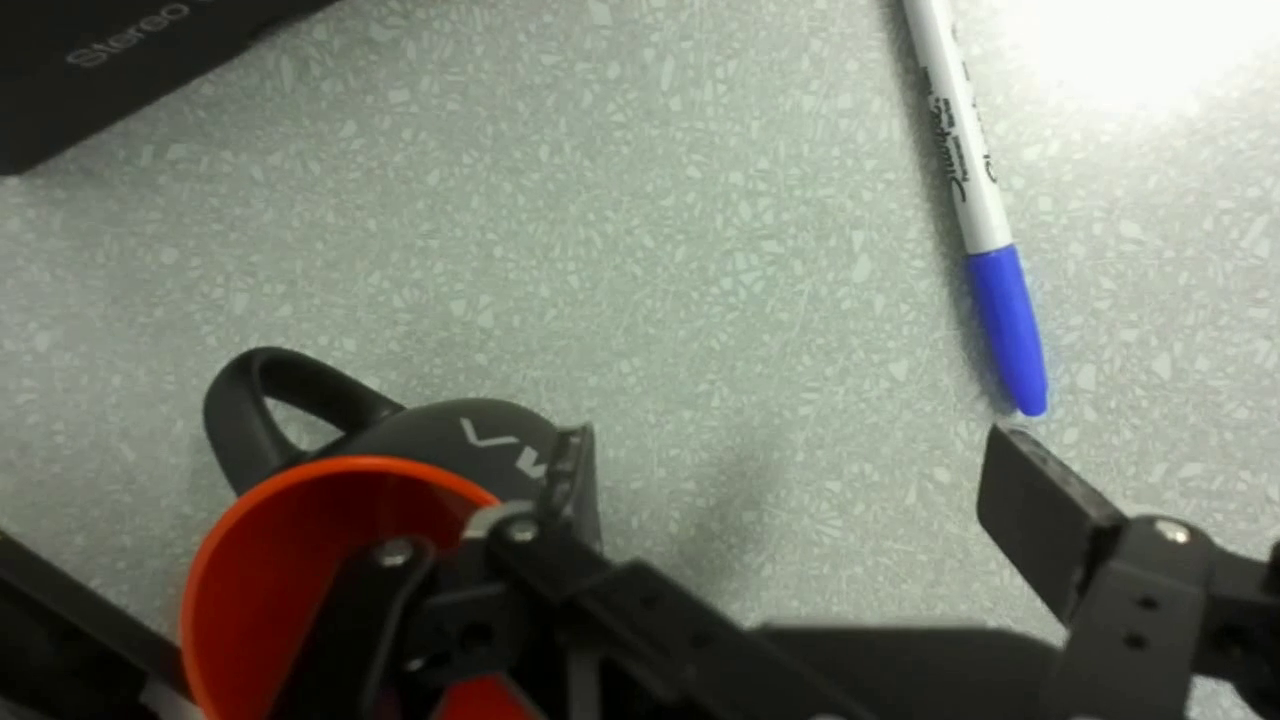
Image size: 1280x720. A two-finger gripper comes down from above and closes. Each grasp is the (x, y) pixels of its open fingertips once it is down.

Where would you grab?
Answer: [[952, 353], [1064, 321]]

